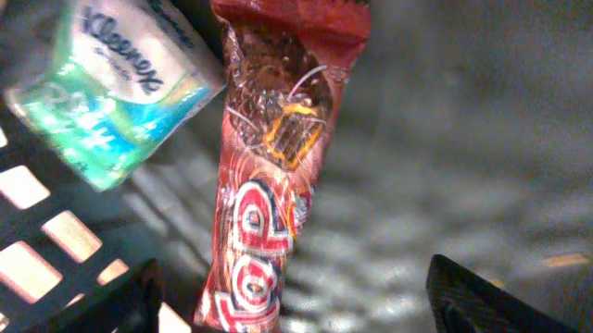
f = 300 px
[INFO] the long red-brown chocolate bar wrapper at (295, 40) from fingertips, gripper axes: Right 0 cm, up 7 cm, forward 3 cm
